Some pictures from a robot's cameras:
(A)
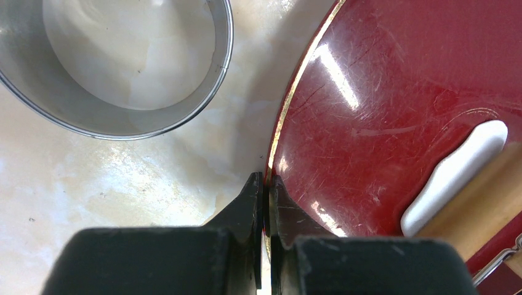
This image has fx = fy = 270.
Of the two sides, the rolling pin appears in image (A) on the right.
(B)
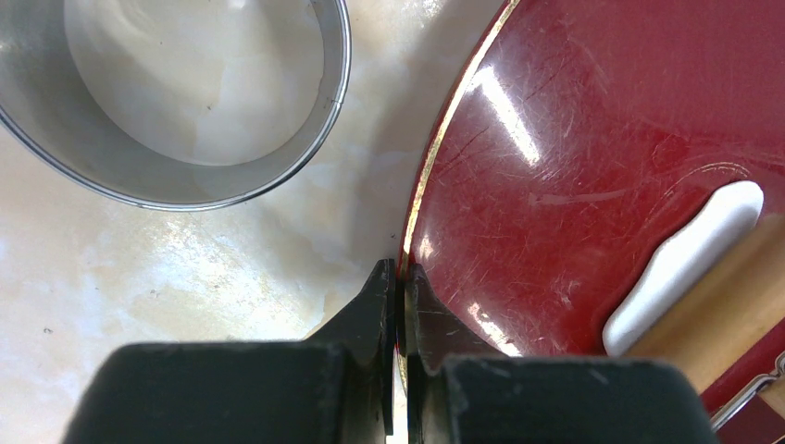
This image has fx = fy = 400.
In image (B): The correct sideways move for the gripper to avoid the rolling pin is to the left.
